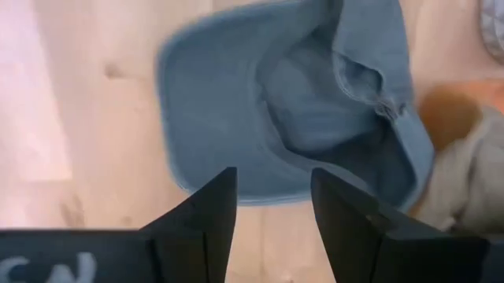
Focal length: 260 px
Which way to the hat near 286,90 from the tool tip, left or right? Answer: right
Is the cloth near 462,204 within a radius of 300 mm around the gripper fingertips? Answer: yes
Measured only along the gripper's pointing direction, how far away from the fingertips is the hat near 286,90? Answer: 143 mm
